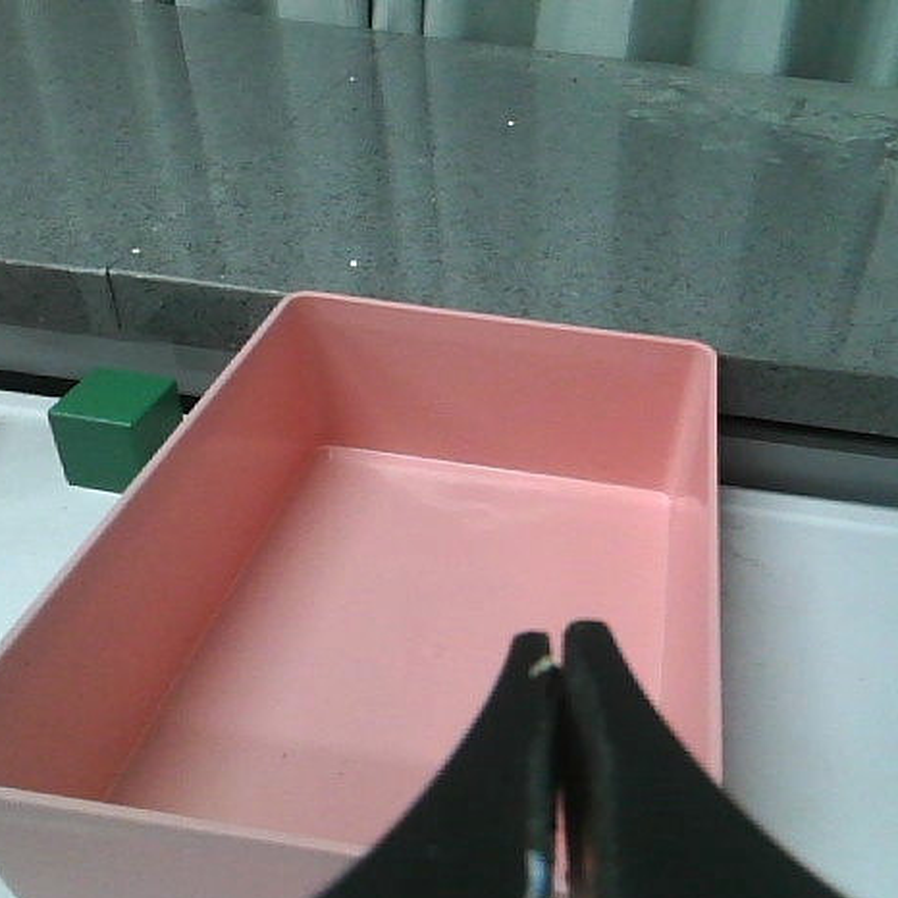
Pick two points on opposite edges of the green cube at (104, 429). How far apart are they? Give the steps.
True size ≈ 7.0 cm
Edges: (66, 474), (151, 374)
Size in the image = √((151 − 66)² + (474 − 374)²) = 131 px
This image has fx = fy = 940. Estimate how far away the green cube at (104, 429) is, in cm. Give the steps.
Depth = focal length × true size ÷ size in the image = 940 × 7.0 ÷ 131 = 50.2 cm
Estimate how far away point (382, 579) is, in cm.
47.9
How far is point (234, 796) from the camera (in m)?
0.375
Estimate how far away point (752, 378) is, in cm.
52.3
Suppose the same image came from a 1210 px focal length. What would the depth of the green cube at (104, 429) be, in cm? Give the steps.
Depth = focal length × true size ÷ size in the image = 1210 × 7.0 ÷ 131 = 64.7 cm
